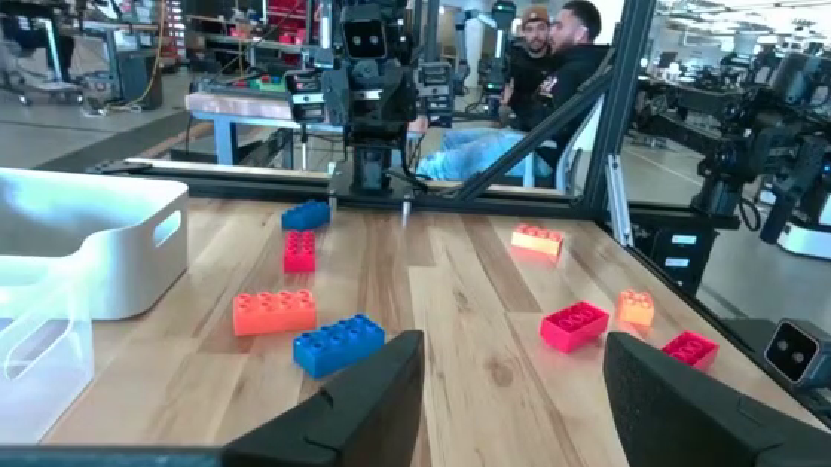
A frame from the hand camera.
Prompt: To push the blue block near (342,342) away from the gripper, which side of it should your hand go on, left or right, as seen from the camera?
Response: Right

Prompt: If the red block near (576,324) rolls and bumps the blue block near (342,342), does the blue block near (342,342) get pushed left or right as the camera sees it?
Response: Left

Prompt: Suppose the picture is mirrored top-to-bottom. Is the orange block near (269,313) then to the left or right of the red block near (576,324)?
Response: Left

